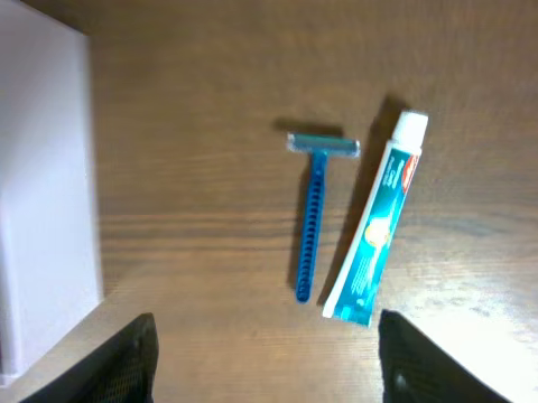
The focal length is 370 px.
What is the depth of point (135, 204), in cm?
25.8
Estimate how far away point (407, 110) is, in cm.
23.3
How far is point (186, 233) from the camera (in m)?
0.259
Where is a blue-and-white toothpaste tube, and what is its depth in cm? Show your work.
Pixel: (350, 301)
Endpoints: (345, 320), (407, 111)
Apparent size = sqrt((407 - 345)^2 + (320 - 111)^2) = 218 px
Physical size: about 14.5 cm
Distance = focal length * physical size / apparent size = 370 * 14.5 / 218 = 24.6 cm
